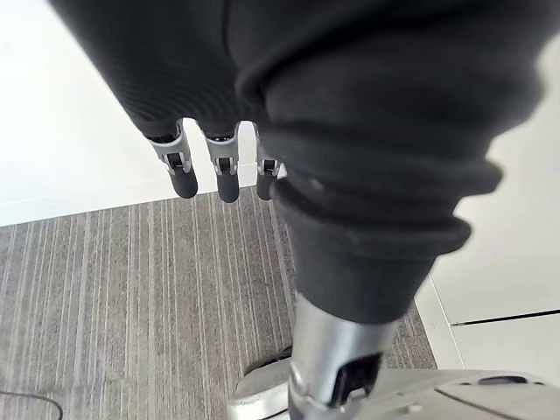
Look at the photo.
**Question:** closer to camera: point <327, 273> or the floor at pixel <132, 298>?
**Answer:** Point <327, 273> is in front.

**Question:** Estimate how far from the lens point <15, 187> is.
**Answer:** Point <15, 187> sits about 62.5 cm away.

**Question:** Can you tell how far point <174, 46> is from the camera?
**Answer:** Depth: 6.4 cm.

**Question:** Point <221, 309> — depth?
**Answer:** About 62.6 cm from the camera.

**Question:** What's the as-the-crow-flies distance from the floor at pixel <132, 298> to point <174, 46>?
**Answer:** Roughly 71.3 cm in a straight line.

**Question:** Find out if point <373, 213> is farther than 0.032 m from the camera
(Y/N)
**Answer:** Y

